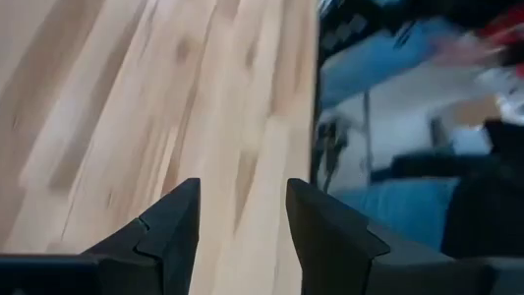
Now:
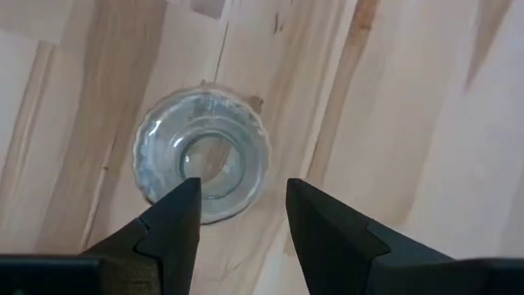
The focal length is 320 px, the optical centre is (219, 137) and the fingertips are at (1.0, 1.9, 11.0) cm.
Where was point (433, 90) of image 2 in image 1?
[213, 242]
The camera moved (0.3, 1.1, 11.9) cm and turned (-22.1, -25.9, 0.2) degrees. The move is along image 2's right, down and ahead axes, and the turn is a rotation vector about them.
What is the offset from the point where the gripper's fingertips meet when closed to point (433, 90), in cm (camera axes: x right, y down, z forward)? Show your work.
Same point in image 1: (213, 242)
Lens distortion: small
With the camera's turn undone = (213, 242) rotated by (22.1, 25.9, -0.2) degrees = (365, 116)
Disparity in x = 365 - 433 = -68 px
Pixels from centre = 365 - 219 = 146 px
Depth = (focal length * move right - pixels from centre * move ahead) / disparity = (320 * 0.3 - 146 * 11.9) / (-68) = (96 - 1737.4) / (-68) = -1641.4 / (-68) = 24.1 cm
Right of the camera ~ 16.3 cm
Down from the camera ~ -3.6 cm
Offset = (right, down, depth) - fingertips = (16.3, -3.6, 24.1) - (1.0, 1.9, 11.0) = (15.3, -5.5, 13.1) cm
Would closing now pinch that exact spot? no
